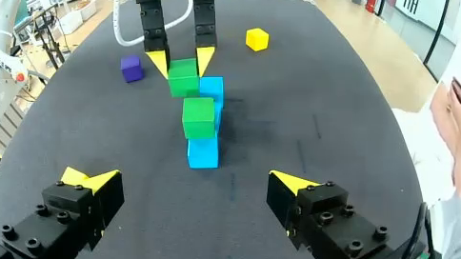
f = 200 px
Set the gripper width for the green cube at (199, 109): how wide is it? 2.9 cm
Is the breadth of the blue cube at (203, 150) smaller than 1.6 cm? No
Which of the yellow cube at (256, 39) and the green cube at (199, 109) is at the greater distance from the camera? The yellow cube
